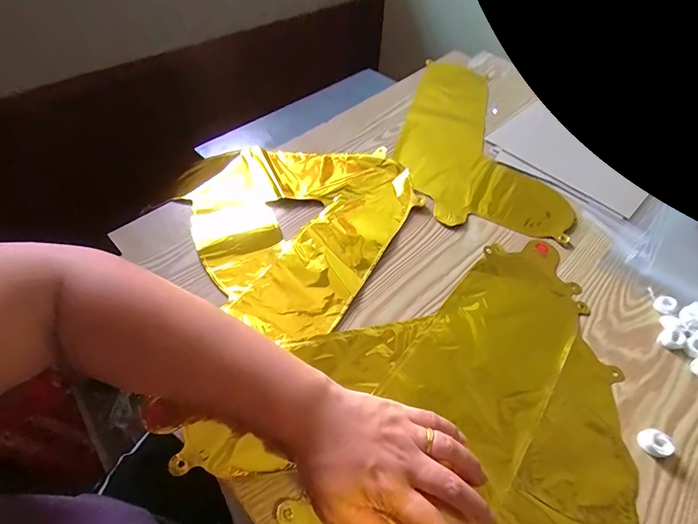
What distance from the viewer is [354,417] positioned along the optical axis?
0.27 m

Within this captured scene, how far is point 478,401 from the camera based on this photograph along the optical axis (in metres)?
0.32

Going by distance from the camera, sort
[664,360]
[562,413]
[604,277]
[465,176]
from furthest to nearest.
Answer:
[465,176] → [604,277] → [664,360] → [562,413]

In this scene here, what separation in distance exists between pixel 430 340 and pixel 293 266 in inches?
6.50

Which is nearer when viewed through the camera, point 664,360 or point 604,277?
point 664,360

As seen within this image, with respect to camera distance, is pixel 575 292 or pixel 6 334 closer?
pixel 6 334

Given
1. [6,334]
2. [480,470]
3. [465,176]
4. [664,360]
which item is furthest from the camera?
[465,176]

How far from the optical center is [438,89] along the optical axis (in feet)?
2.20

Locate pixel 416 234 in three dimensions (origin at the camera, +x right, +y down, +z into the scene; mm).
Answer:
(83, -34, 443)

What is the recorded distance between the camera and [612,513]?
0.27m

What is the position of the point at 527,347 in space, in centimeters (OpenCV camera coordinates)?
(17.6, 8.4, 35.3)

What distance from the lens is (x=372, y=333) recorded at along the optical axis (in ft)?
1.17

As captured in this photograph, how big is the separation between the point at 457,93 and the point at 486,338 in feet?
1.64

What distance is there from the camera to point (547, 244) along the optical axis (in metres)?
0.44

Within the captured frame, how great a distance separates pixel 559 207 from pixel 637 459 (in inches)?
11.98

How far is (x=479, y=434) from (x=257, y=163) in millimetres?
418

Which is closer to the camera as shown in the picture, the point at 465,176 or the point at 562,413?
the point at 562,413

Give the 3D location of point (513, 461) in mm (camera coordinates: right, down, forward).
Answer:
(134, 163, 291)

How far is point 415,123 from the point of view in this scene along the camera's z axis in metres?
0.59

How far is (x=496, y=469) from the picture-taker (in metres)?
0.29

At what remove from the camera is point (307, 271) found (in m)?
0.39

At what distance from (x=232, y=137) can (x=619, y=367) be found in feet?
1.93

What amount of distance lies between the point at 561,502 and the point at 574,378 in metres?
0.11
